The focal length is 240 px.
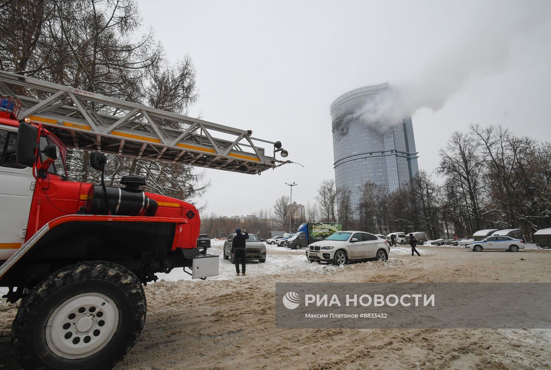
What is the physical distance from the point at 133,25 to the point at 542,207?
132 feet

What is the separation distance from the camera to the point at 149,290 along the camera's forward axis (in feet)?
21.2

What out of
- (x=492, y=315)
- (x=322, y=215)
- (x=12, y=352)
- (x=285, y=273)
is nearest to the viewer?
(x=12, y=352)

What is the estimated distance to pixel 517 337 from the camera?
3357 mm

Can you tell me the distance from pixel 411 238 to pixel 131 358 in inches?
783

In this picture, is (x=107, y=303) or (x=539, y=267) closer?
(x=107, y=303)

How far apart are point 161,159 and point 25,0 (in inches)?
213

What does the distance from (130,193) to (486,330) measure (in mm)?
5494

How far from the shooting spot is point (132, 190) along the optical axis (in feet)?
10.9

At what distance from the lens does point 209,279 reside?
8109 millimetres

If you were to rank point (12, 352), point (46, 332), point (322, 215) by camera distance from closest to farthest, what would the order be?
1. point (46, 332)
2. point (12, 352)
3. point (322, 215)

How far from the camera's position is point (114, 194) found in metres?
3.10

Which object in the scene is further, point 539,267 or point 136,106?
point 539,267

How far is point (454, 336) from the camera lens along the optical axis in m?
3.49

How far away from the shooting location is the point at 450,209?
36375 mm

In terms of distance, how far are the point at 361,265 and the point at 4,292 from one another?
459 inches

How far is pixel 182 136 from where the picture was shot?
543 cm

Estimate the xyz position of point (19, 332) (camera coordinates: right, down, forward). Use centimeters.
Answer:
(-238, 137, 228)

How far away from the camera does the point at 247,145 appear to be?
20.1 ft

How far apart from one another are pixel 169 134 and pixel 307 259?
35.3ft

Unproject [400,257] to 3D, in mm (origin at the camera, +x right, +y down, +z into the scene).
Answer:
(8264, 4830, 16234)

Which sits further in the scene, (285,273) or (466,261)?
(466,261)

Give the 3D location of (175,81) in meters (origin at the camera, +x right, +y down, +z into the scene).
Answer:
(-5.09, -5.26, 12.49)
